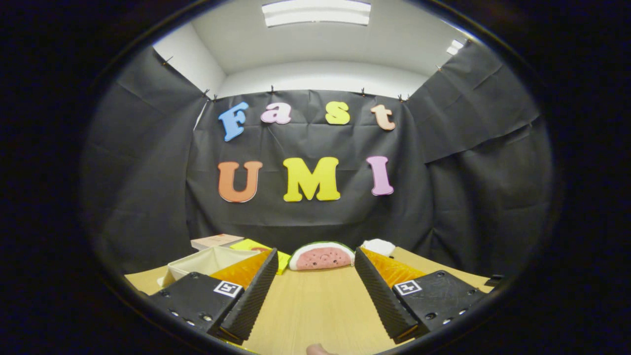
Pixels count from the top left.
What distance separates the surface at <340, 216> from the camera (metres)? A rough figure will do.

~0.96 metres

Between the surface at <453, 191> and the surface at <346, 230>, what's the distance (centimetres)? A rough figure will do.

~78 centimetres

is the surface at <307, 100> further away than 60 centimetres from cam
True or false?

true

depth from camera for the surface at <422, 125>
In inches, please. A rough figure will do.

~41 inches

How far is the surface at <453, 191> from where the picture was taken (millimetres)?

~745 millimetres

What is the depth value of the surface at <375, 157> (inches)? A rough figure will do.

~42 inches

